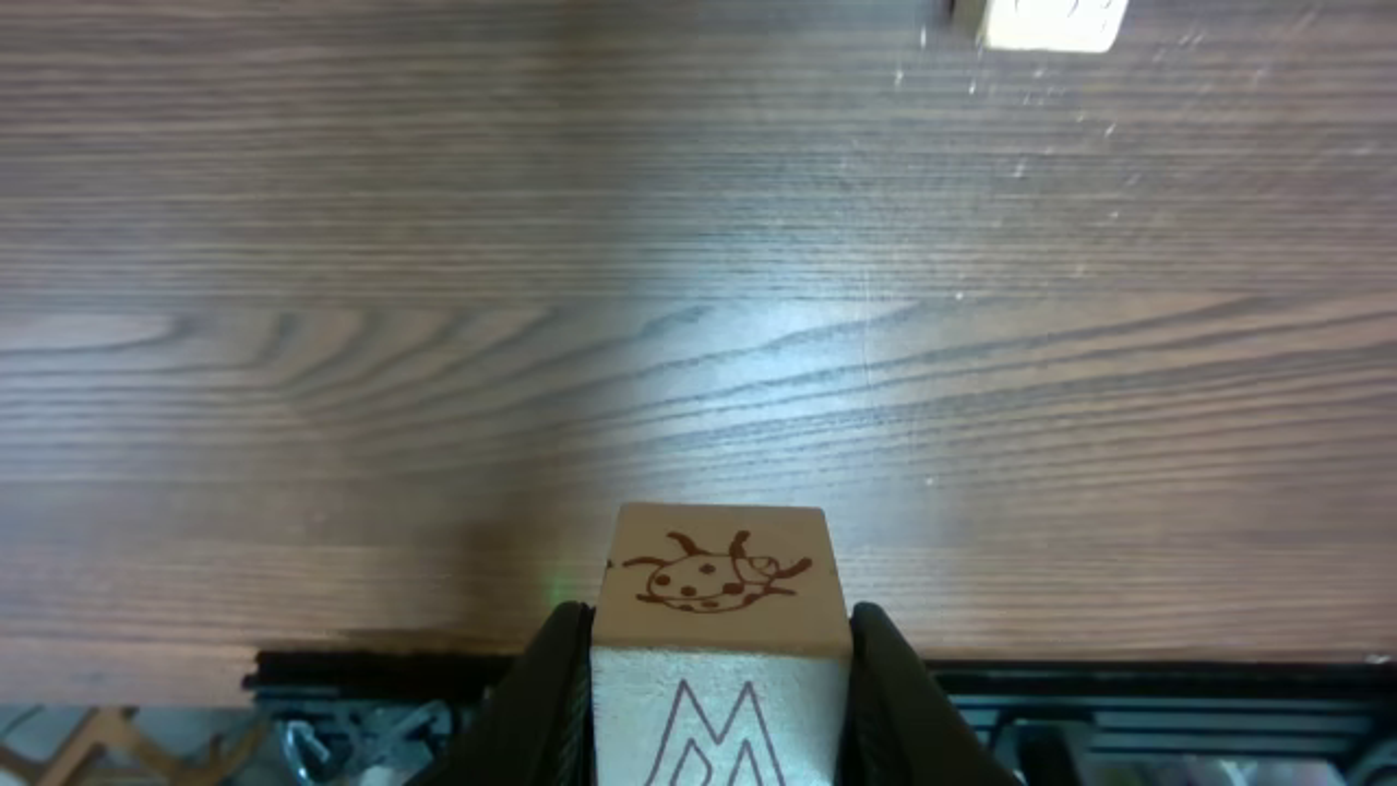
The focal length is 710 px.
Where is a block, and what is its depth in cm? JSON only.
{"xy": [721, 625], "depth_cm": 8.4}
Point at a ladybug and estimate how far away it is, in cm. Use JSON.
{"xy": [710, 581], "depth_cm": 9.2}
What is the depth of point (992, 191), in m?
0.207
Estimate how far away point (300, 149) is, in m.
0.207
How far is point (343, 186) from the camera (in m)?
0.214
